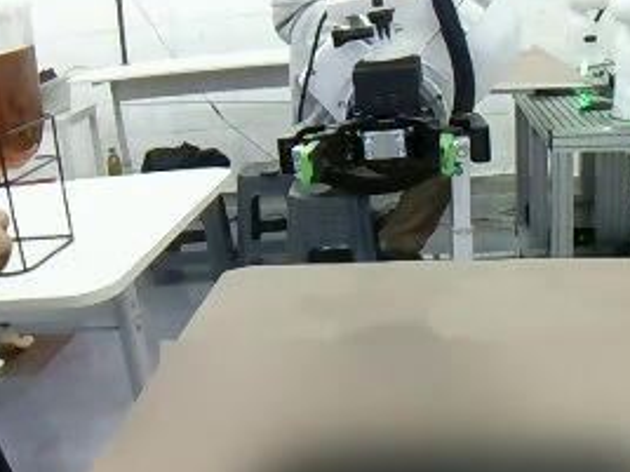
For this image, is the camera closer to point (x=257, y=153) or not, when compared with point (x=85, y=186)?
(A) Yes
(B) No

(B) No

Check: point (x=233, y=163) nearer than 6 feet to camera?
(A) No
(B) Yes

(A) No

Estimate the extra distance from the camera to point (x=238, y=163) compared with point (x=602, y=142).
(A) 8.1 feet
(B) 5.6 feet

(B) 5.6 feet

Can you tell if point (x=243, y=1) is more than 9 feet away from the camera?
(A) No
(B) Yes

(B) Yes

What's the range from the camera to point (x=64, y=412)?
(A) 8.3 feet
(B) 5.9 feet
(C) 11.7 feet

(A) 8.3 feet

